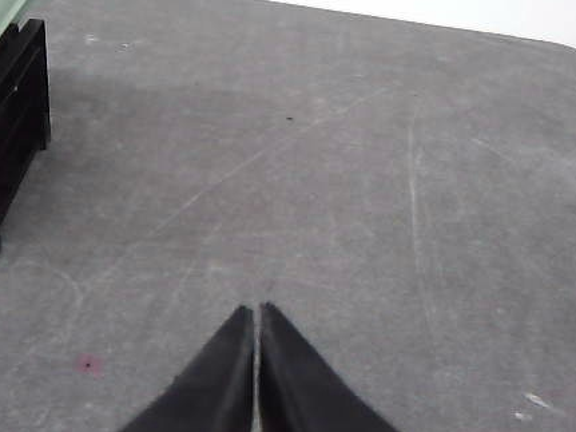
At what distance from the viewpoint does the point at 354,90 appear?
52.0cm

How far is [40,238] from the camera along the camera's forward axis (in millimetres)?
301

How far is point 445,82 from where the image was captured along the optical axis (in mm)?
571

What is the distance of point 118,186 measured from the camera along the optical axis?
0.347 metres

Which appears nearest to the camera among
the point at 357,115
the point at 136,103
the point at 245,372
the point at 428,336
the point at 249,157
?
the point at 245,372

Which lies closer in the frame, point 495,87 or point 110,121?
point 110,121

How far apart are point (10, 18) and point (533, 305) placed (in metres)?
0.288

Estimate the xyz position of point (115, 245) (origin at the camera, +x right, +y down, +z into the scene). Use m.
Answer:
(-0.089, 0.015, 0.308)

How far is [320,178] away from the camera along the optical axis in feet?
1.298

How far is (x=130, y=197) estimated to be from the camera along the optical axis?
0.342 meters

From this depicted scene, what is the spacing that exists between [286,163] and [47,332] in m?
0.196

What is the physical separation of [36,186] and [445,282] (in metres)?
0.232

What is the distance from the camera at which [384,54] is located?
1.989 feet

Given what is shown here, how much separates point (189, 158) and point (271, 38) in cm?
25.3

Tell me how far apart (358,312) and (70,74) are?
0.959ft

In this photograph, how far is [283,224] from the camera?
348mm

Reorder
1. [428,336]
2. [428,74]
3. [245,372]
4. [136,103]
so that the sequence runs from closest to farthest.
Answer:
[245,372] < [428,336] < [136,103] < [428,74]

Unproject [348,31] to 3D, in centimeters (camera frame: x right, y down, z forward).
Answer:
(6.5, -19.9, 64.7)

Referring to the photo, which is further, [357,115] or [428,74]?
[428,74]

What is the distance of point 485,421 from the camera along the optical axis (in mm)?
266

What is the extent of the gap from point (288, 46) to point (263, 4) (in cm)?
12.3

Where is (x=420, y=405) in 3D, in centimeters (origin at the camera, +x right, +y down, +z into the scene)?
(5.6, 8.0, 26.5)

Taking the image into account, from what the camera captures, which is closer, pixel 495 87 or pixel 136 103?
pixel 136 103
